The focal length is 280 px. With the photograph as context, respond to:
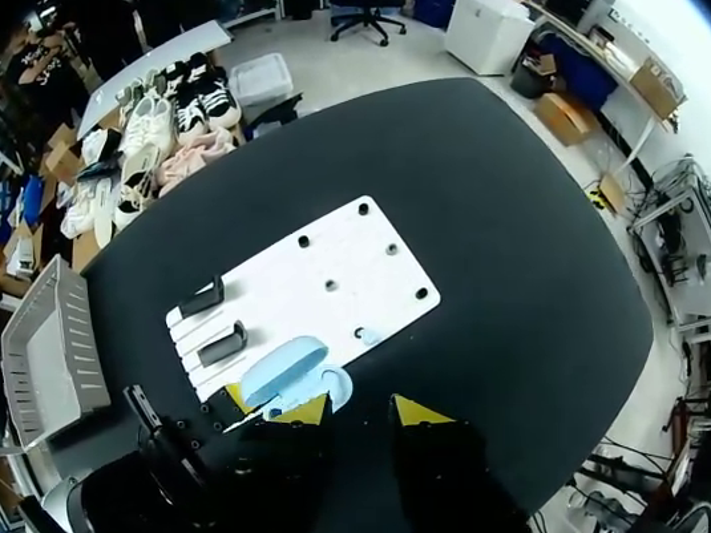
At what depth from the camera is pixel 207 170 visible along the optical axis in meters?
0.37

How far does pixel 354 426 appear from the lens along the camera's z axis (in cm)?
26.7

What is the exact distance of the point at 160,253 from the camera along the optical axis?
1.065ft

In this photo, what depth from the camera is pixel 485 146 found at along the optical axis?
15.65 inches

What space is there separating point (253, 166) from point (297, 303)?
0.21 metres

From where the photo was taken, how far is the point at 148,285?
12.19 inches

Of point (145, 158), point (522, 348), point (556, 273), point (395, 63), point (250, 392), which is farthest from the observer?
point (395, 63)

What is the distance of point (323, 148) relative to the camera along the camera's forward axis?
0.38 meters

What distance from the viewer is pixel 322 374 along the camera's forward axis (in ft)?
0.42

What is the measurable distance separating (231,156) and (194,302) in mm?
232

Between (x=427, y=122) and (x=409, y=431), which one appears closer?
(x=409, y=431)

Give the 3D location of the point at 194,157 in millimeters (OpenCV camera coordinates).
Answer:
(-390, -274, 569)

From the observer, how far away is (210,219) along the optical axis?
340mm

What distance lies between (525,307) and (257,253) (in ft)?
1.14

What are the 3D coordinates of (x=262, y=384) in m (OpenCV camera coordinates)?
(-0.042, 0.052, 0.112)

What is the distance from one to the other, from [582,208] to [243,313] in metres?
0.56

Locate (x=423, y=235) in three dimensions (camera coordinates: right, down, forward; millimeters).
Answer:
(83, -39, 338)

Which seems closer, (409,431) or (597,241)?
(409,431)

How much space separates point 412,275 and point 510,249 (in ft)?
0.50

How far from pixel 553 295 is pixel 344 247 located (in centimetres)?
29.6

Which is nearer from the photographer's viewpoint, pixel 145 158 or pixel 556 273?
pixel 556 273

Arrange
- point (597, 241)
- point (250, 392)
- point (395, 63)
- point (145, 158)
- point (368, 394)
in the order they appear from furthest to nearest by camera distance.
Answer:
point (395, 63) > point (145, 158) > point (597, 241) > point (368, 394) > point (250, 392)

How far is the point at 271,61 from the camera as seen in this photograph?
121.6cm
